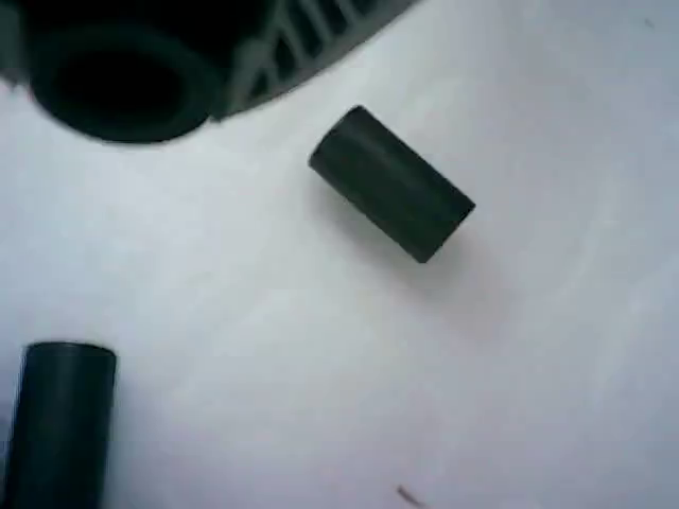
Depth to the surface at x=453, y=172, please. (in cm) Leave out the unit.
24.6
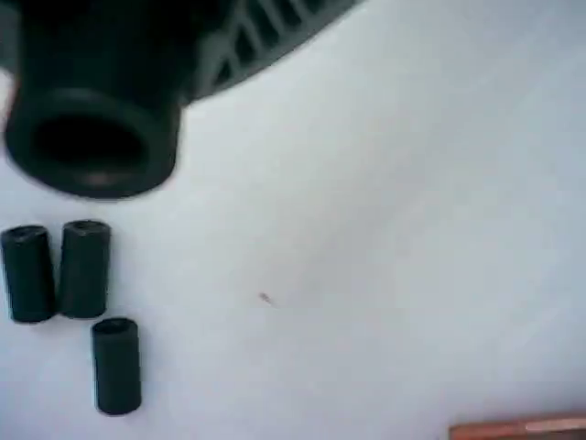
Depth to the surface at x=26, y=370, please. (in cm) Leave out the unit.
28.2
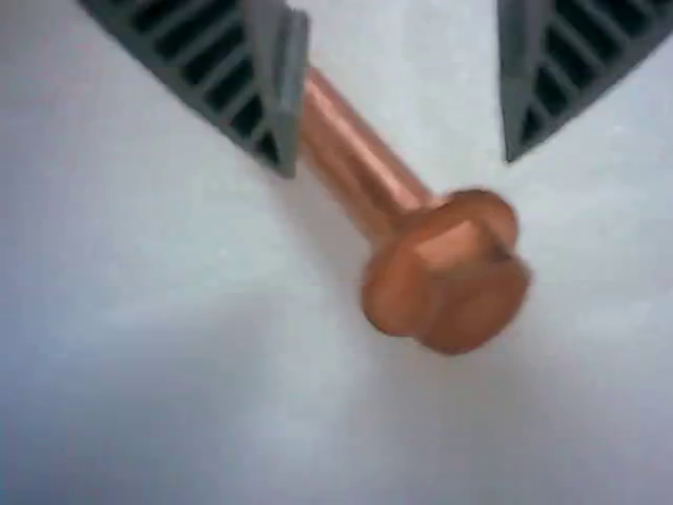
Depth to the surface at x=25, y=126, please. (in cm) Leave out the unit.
13.2
